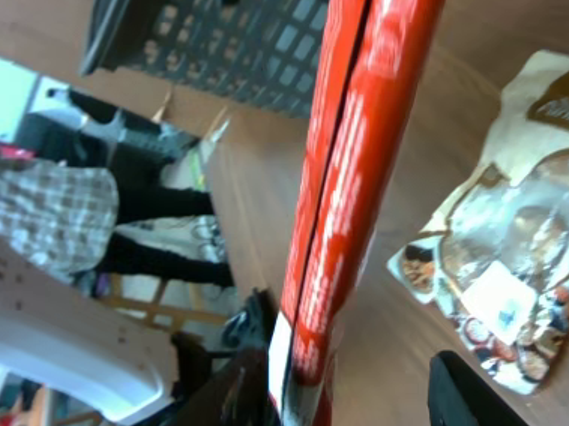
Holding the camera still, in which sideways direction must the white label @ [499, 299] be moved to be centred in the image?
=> left
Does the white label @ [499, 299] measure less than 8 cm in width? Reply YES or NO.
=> YES
